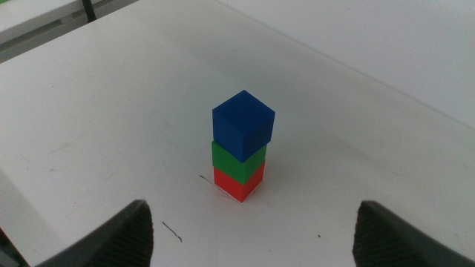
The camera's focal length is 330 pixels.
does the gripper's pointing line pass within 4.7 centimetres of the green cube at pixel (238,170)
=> no
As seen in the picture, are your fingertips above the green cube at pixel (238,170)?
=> no
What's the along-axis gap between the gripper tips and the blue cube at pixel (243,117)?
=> 23.1 centimetres
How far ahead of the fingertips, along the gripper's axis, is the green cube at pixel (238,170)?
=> 25.5 centimetres
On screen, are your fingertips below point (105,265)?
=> no
